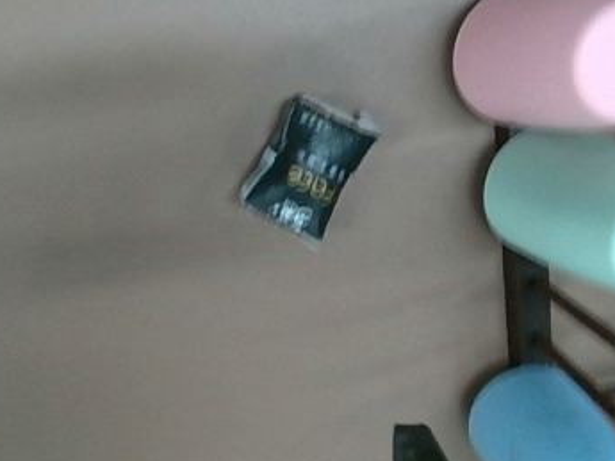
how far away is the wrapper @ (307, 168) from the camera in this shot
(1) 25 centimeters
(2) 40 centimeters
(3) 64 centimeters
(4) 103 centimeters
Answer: (2)
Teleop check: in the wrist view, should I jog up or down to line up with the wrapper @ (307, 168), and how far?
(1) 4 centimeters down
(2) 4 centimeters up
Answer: (2)
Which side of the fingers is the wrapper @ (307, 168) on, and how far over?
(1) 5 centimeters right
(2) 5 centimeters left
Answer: (1)
